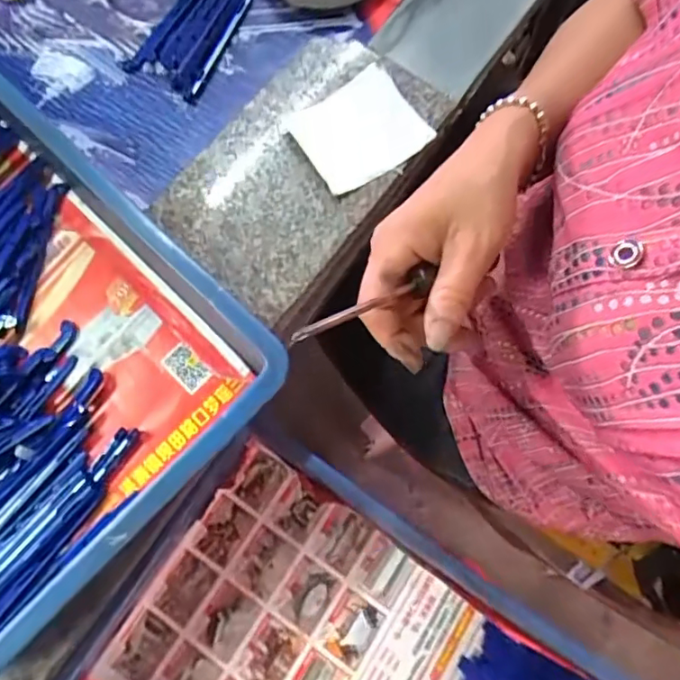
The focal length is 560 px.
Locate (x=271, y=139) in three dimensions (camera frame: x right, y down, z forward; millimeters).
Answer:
(-54, -157, 429)

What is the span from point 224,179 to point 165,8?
210 mm

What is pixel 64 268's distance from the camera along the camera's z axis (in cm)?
41.7

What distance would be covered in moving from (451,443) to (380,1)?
1.290 ft

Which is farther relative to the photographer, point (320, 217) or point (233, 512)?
point (233, 512)

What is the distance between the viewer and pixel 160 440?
392 millimetres

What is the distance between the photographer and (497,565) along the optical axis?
100.3 cm

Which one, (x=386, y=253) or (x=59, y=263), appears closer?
(x=386, y=253)

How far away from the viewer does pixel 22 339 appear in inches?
15.57

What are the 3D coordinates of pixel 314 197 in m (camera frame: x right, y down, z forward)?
(-0.019, -0.107, 0.415)

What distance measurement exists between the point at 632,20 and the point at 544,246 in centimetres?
15.2

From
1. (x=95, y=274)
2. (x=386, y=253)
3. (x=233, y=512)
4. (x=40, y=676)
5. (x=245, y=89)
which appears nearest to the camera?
(x=386, y=253)

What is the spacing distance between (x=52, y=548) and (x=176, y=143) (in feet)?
1.045

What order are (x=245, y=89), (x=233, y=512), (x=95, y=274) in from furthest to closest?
(x=233, y=512) > (x=245, y=89) > (x=95, y=274)

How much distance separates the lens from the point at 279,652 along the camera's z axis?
1.679ft

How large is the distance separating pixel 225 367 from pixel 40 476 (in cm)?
14.1

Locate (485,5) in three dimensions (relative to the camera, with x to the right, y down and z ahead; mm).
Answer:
(124, -289, 480)

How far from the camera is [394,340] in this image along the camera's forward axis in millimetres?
301

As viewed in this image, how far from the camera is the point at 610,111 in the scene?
1.001 feet

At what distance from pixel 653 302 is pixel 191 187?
12.21 inches

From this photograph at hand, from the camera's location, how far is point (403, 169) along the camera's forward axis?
425mm

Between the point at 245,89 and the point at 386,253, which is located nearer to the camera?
the point at 386,253

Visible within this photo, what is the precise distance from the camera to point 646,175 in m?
0.285
